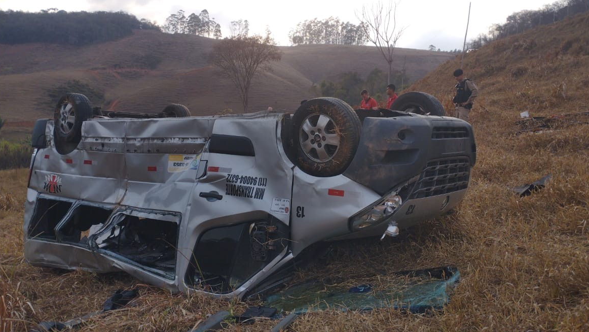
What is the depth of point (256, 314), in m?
3.182
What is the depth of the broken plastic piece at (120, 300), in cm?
383.4
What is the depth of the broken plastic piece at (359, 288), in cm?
338.7
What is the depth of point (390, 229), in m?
3.340
